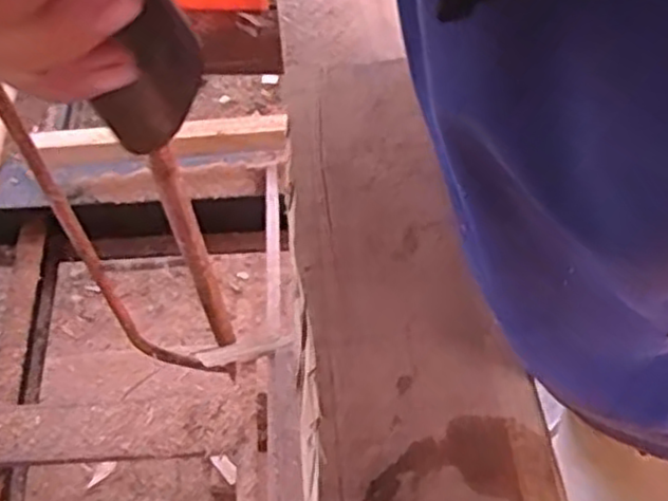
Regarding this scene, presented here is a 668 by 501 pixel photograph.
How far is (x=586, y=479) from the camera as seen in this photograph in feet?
1.99

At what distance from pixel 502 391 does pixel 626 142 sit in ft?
0.78

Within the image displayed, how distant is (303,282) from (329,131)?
13.1 cm

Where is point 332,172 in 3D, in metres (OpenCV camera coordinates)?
(-0.001, -0.056, 0.552)

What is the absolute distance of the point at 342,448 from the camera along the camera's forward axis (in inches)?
17.44

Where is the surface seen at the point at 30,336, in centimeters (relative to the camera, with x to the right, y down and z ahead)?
(-52.7, 14.9, 132.9)

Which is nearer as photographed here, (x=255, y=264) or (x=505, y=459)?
(x=505, y=459)

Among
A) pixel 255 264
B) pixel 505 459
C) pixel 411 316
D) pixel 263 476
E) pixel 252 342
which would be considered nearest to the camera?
pixel 505 459

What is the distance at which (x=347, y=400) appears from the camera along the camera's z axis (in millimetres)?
460

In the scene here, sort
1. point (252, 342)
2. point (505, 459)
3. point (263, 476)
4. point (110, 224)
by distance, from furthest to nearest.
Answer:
point (110, 224) > point (252, 342) > point (263, 476) > point (505, 459)

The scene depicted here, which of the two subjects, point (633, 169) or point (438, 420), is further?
point (438, 420)

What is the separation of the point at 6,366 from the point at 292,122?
891 mm

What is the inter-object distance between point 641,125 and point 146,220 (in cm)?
133.8

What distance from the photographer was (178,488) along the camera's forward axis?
1.90 metres

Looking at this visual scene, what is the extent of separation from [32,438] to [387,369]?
32.98 inches

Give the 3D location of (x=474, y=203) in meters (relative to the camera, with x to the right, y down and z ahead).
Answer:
(0.068, -0.023, 0.376)

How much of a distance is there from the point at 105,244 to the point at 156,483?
72.5 cm

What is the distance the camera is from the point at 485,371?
0.48m

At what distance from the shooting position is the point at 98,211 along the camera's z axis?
1468mm

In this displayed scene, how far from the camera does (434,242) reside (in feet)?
1.72

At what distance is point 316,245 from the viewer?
1.698 feet

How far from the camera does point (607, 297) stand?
0.39 metres

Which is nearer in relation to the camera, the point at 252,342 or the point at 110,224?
the point at 252,342
